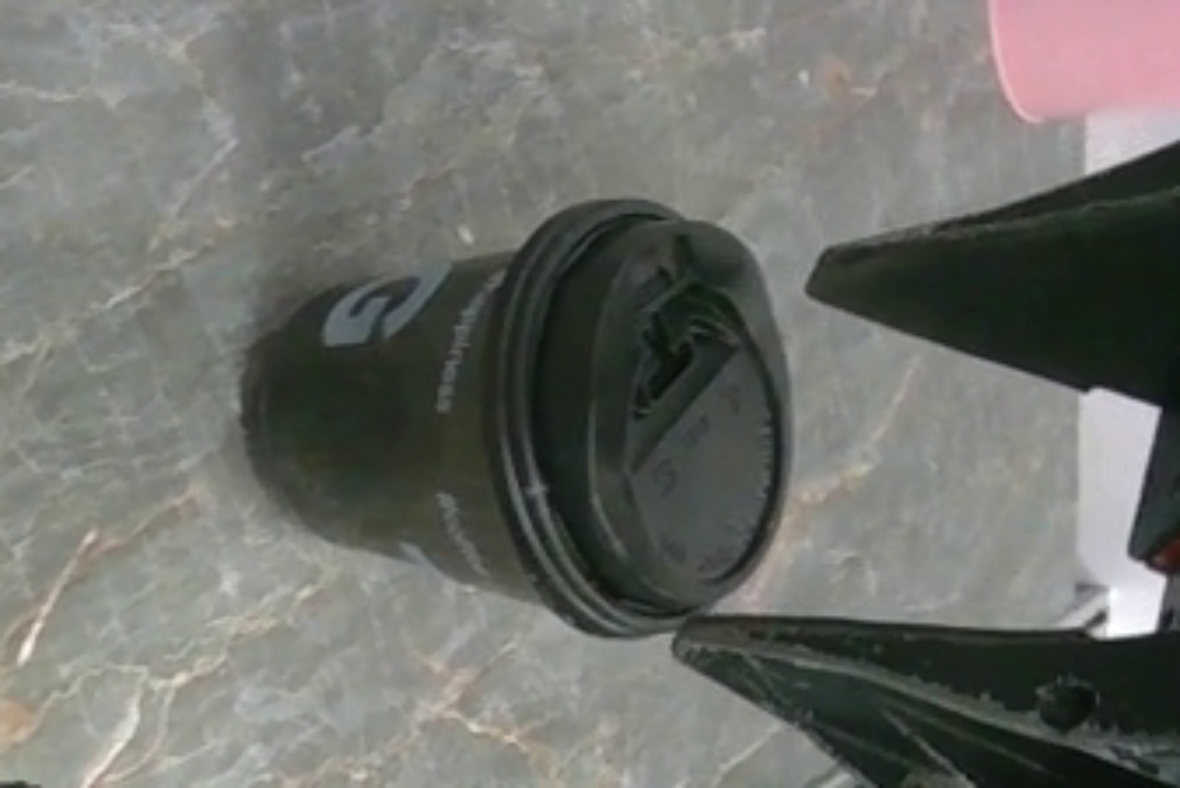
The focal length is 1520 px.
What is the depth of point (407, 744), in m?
0.42
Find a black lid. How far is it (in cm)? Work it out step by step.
Pixel: (663, 415)
Endpoints: (661, 222), (661, 611)
Span in pixels = 611 − 222 = 389 px
True span ≈ 7.7 cm
Distance from the camera = focal length × true span / span in pixels = 1520 × 7.7 / 389 = 30.1 cm
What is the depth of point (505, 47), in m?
0.42
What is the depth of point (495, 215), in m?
0.42
